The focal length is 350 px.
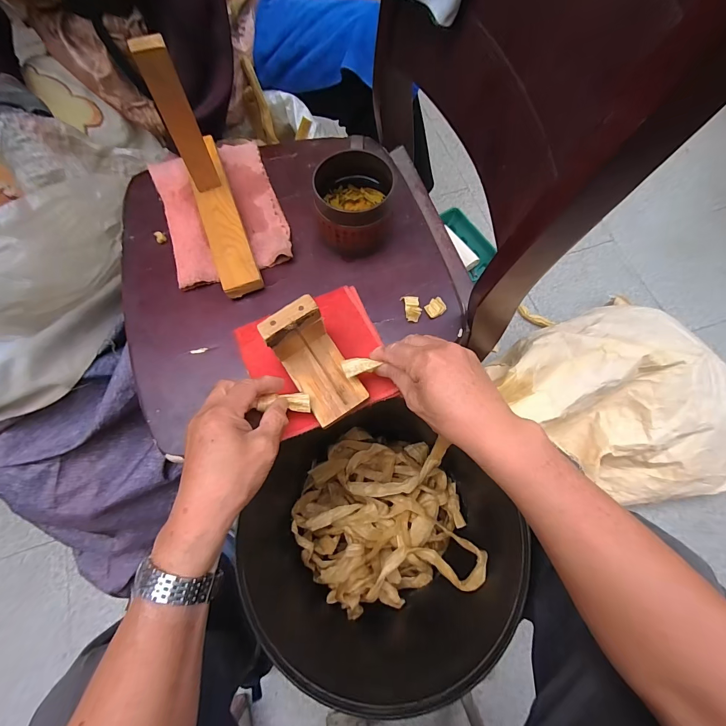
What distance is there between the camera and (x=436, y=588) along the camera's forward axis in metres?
0.605

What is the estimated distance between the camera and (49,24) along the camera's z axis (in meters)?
0.535

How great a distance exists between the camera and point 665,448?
0.580 metres

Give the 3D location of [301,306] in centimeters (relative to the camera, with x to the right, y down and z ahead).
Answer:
(-5.9, -5.4, 33.0)

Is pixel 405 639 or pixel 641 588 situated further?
pixel 405 639

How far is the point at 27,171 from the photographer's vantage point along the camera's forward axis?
46.2 centimetres

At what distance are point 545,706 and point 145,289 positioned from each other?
23.86 inches

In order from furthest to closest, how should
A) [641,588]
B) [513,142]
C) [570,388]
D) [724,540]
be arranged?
[724,540] → [570,388] → [513,142] → [641,588]

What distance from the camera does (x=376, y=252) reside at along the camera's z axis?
1.488 ft

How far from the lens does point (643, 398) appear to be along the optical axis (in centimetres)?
56.7

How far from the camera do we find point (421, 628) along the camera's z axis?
58.2cm

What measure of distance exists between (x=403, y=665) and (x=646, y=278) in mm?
1074

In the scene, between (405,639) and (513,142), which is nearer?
(513,142)

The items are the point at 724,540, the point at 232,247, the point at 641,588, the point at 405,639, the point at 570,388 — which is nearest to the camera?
the point at 641,588

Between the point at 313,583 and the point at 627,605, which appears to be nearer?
the point at 627,605

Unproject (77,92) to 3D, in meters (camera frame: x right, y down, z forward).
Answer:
(-0.488, -0.462, 0.593)

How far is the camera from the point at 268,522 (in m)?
0.556

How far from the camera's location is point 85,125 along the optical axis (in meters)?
0.588

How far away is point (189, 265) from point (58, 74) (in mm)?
496

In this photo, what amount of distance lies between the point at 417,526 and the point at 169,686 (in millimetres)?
404

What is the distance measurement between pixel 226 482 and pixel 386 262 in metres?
0.318

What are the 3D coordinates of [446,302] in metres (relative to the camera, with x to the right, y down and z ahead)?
(0.102, -0.074, 0.424)

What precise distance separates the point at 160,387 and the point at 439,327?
330 millimetres
